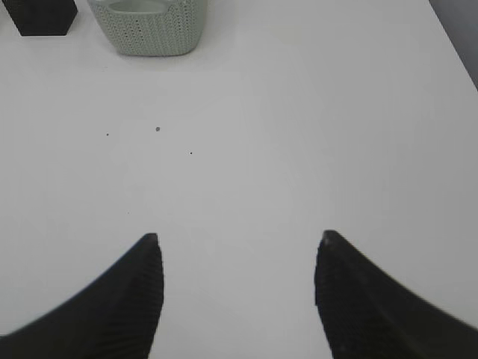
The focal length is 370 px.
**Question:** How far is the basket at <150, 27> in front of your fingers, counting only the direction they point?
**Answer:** About 42 cm.

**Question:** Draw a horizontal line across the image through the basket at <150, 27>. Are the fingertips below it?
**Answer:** Yes.

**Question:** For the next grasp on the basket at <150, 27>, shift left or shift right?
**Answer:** Left.

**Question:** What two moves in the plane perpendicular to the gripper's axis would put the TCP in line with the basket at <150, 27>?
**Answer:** 11 cm left, 4 cm up.

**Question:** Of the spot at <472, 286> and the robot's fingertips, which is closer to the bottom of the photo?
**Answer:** The spot at <472, 286>.

